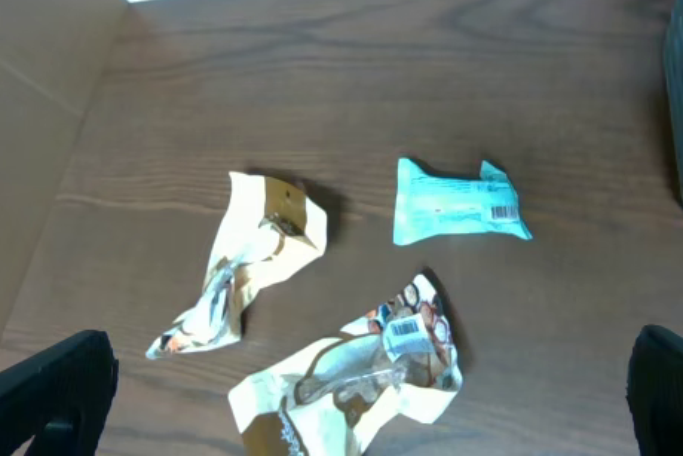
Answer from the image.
(1) Does moving the barcode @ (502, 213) rightward, as the camera sees it, eat into the gap between it and the tan packet @ (270, 233)?
Solution: No
(2) If the picture were rotated 90 degrees clockwise, would the barcode appear below or above the tan packet @ (270, 233)?
Solution: Below
